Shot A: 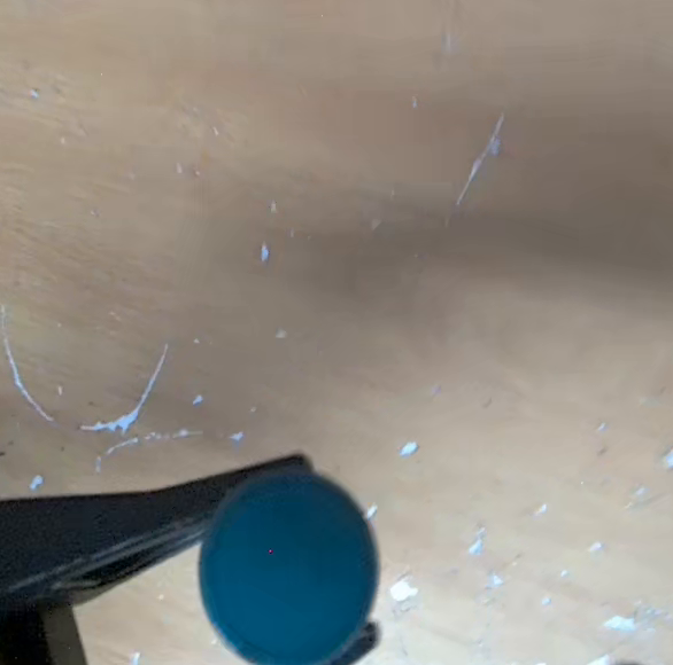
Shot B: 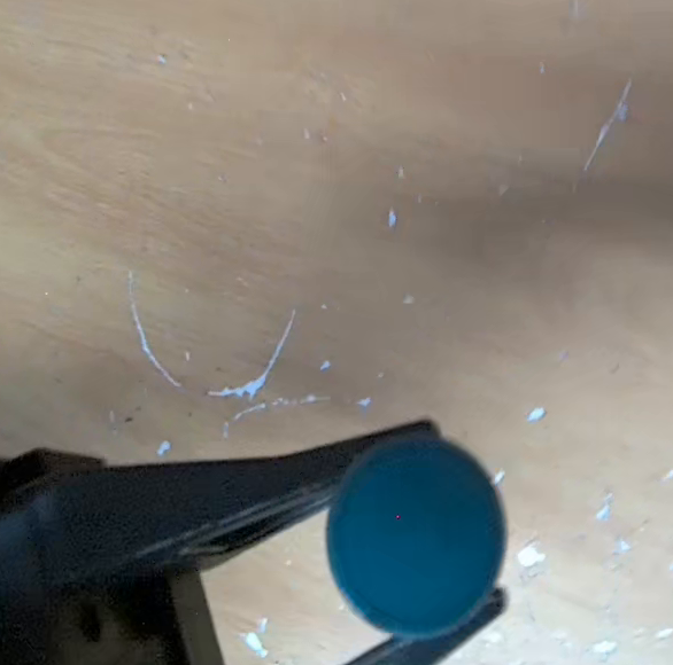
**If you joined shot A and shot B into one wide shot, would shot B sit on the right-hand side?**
No

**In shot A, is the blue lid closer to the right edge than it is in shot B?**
No

